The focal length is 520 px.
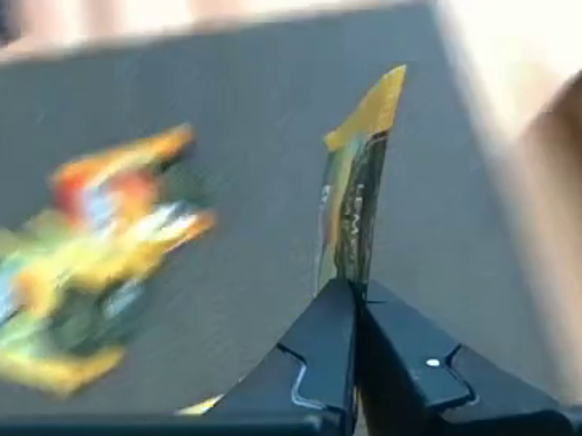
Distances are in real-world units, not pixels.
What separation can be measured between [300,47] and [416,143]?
0.097 meters

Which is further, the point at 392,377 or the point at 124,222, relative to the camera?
the point at 124,222

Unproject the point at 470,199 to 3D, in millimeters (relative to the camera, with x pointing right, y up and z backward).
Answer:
(104, 11, -299)

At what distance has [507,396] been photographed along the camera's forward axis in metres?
0.060

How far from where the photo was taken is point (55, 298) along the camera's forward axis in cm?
28.2

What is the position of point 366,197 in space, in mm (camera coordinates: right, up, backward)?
(17, 5, -120)

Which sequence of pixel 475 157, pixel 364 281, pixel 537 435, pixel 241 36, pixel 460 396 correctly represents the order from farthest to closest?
pixel 241 36, pixel 475 157, pixel 364 281, pixel 460 396, pixel 537 435

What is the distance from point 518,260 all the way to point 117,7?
297 mm

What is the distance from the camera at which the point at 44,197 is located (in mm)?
302

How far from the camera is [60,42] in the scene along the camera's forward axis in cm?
33.8

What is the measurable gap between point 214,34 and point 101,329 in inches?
7.62

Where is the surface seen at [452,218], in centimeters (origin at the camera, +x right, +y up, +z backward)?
(9.3, 0.0, -29.6)

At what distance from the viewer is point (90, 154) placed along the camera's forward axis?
12.23 inches

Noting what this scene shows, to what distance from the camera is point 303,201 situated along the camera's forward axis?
0.986ft

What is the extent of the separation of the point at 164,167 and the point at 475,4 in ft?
0.758

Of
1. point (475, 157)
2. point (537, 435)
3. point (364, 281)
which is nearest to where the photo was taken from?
point (537, 435)

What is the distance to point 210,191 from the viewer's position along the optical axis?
0.303m

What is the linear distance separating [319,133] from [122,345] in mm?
162

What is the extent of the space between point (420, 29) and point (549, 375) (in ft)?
0.733

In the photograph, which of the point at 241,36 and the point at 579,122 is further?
the point at 241,36

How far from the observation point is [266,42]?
1.104ft

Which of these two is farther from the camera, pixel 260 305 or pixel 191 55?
pixel 191 55

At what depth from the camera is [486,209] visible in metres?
0.297
